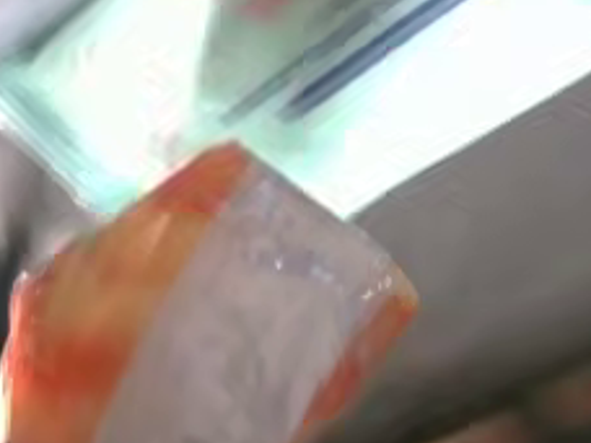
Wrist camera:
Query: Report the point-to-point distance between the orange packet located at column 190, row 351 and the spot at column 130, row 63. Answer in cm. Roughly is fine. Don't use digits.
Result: Eleven centimetres
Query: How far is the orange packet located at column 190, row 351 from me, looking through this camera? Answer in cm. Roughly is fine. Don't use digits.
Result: Eight centimetres
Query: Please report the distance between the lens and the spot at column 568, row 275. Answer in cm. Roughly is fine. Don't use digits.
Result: Twenty-two centimetres
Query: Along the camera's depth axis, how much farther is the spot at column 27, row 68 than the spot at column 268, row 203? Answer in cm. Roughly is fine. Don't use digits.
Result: Ten centimetres
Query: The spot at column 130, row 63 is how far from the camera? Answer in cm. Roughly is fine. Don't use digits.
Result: Eighteen centimetres
